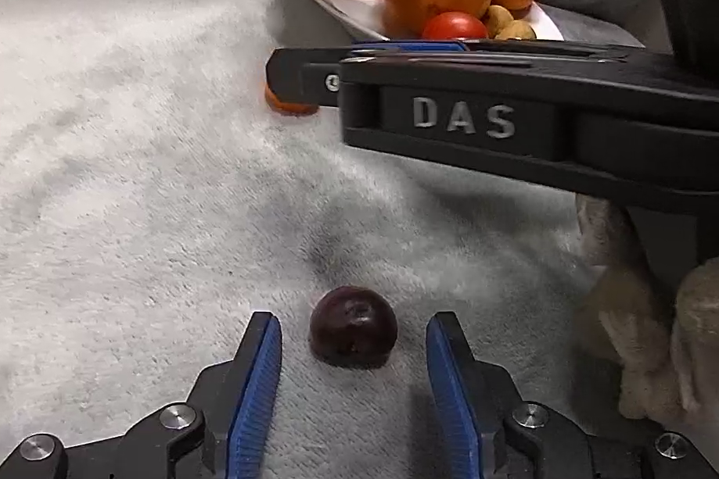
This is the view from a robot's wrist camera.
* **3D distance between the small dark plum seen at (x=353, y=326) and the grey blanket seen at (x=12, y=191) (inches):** 4.7
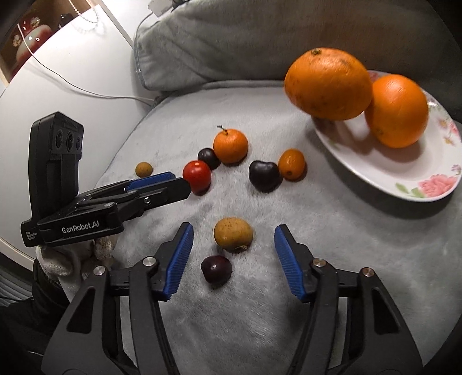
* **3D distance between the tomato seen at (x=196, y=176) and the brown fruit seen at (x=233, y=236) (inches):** 2.9
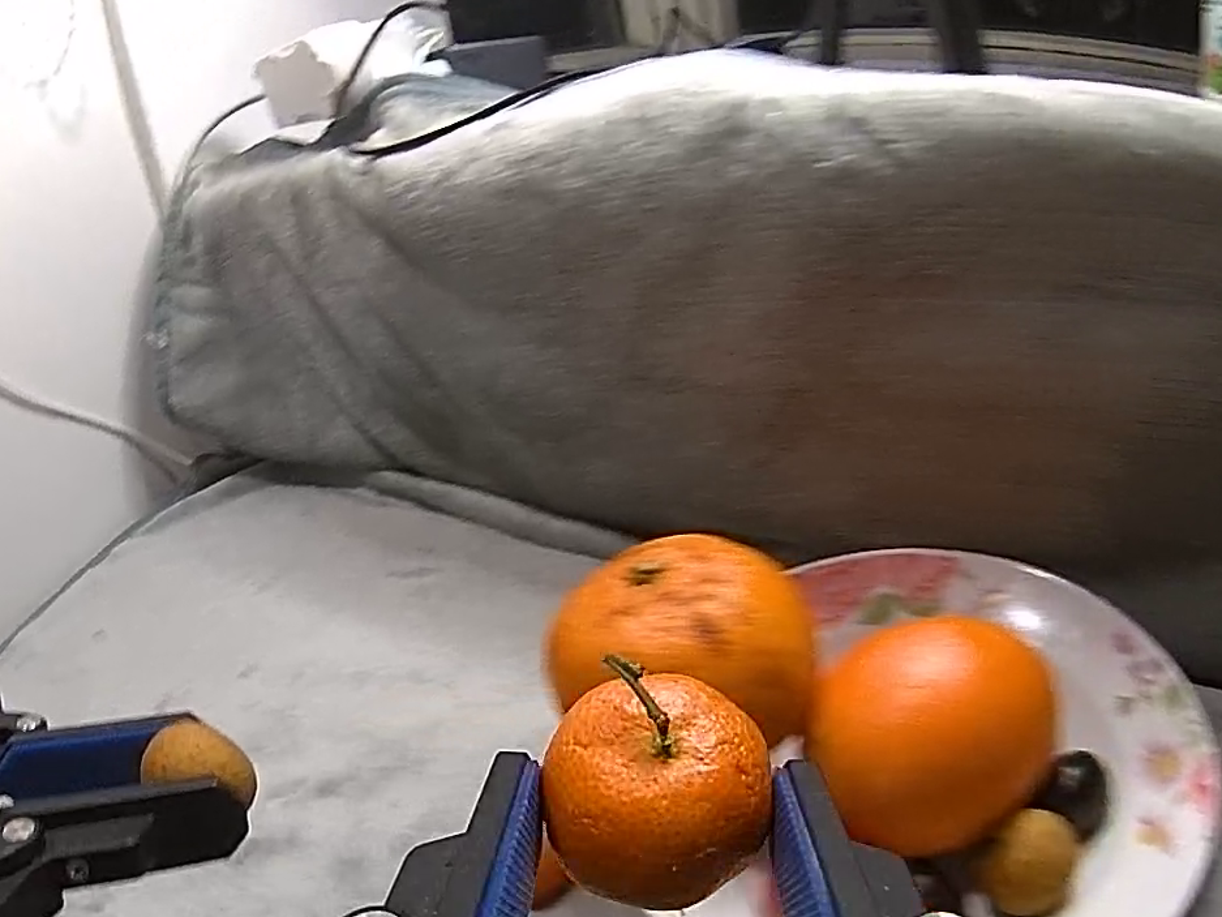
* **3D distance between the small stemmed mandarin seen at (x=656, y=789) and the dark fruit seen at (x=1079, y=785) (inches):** 5.9
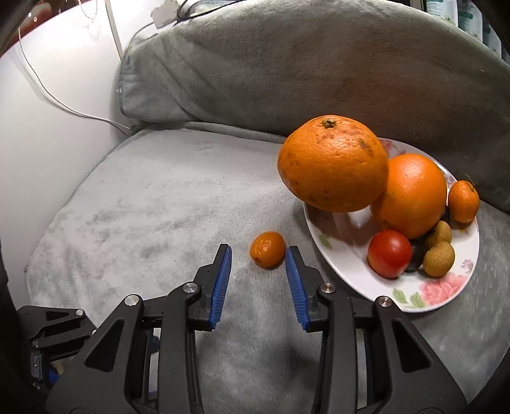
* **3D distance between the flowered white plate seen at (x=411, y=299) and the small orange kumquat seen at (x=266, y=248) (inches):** 4.3
